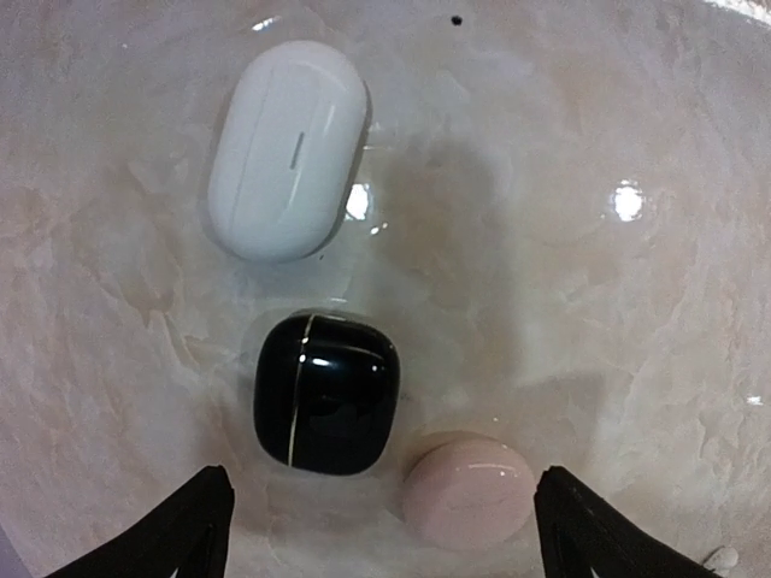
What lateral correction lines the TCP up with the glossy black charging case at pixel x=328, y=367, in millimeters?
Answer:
16 millimeters to the left, roughly.
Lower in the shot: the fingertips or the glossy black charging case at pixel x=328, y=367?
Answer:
In the shot, the fingertips appear lower than the glossy black charging case at pixel x=328, y=367.
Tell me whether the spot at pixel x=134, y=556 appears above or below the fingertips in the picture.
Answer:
In the picture, the spot at pixel x=134, y=556 is below the fingertips.
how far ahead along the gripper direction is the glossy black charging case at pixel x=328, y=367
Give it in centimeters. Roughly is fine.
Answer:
About 3 centimeters, forward only.
